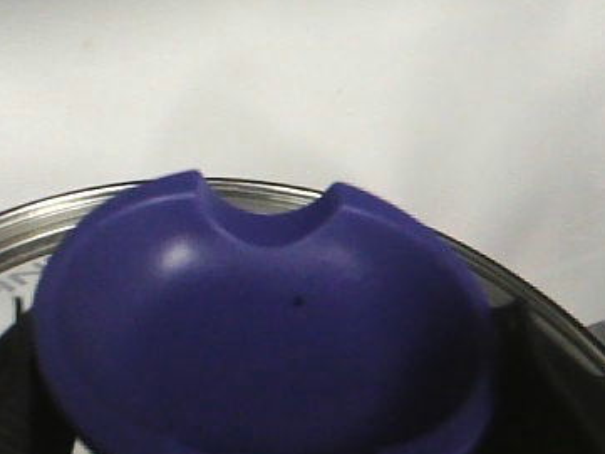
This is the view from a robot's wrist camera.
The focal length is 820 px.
1. How far is the lid knob from the end effector fingertips?
My estimate: 0.5 centimeters.
